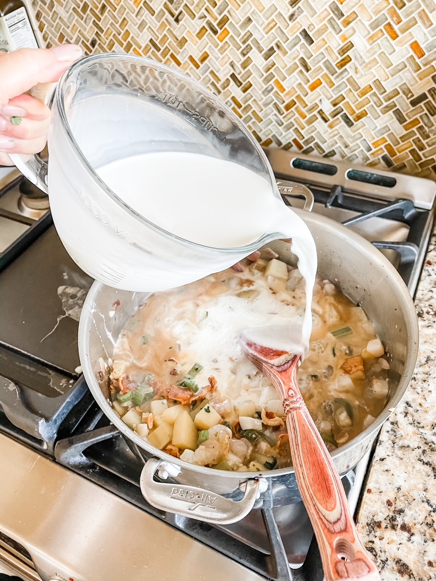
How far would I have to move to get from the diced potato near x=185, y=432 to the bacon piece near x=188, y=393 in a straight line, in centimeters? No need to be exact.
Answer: About 4 centimeters.
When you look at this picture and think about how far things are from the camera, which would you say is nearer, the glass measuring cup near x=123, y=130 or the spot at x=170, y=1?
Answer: The glass measuring cup near x=123, y=130.
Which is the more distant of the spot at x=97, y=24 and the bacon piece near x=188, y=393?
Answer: The spot at x=97, y=24.
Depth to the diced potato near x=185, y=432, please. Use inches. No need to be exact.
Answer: About 20 inches.
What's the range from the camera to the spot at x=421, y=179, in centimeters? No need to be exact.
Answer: About 63 centimeters.
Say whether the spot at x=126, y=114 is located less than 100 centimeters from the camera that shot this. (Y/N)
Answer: Y.
